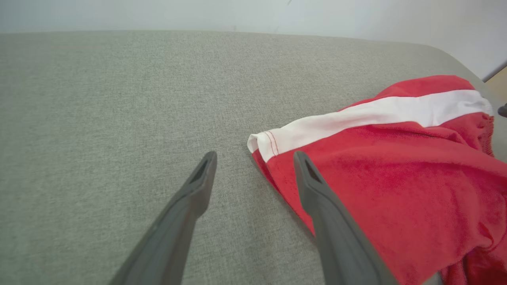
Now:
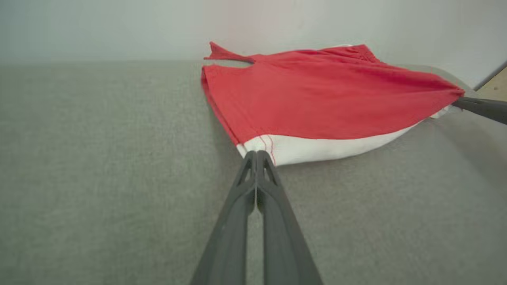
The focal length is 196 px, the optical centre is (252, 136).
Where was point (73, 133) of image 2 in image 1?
[59, 76]
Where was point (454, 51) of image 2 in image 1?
[461, 34]
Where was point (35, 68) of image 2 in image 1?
[38, 32]
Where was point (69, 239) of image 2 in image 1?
[45, 141]
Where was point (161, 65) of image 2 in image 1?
[140, 31]
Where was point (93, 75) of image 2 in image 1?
[82, 37]
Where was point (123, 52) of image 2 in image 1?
[120, 26]
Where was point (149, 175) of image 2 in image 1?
[110, 106]
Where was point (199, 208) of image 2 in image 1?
[143, 130]
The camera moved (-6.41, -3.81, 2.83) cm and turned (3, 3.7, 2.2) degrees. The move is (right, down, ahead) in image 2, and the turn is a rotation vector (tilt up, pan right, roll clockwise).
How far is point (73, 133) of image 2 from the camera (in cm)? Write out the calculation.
In image 1: (59, 76)
Lens distortion: too large to triangulate
Estimated depth ≈ 13.8 cm
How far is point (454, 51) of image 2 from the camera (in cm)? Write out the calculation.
In image 1: (461, 34)
Lens distortion: too large to triangulate
Estimated depth ≈ 67.1 cm
